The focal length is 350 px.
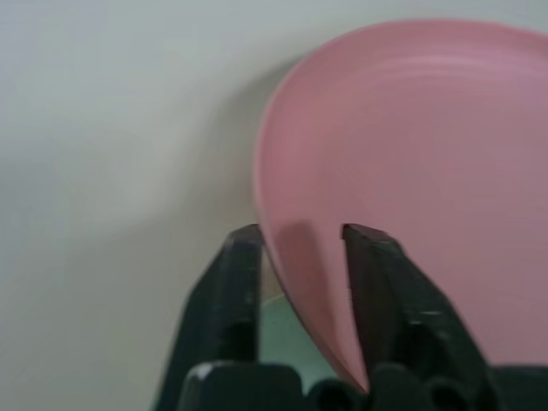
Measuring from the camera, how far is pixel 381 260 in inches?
3.19

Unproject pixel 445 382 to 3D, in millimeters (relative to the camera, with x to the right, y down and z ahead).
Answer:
(32, 33, 64)

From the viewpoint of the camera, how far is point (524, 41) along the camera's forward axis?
18.1 cm

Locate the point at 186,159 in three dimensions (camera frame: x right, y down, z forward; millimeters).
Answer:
(-39, -20, 154)

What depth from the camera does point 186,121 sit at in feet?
0.526

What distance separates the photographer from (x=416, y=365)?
7.5 cm

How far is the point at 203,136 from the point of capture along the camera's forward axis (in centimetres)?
15.7

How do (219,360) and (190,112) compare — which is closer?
(219,360)

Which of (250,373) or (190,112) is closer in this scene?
(250,373)

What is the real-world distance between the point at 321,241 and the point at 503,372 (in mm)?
68

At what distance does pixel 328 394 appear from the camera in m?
0.063

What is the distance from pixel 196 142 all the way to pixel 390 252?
0.104m

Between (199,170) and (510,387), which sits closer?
(510,387)

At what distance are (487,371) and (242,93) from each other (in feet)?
0.461

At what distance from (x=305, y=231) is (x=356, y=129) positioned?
0.061m

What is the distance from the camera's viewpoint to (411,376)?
6.3 cm

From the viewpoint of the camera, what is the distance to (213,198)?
0.146m

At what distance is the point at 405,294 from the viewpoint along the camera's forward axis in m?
0.074

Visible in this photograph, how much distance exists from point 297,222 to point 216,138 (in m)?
0.060

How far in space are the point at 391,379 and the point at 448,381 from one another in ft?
0.038

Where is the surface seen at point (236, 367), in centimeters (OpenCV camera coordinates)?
(-0.6, 2.8, 5.9)
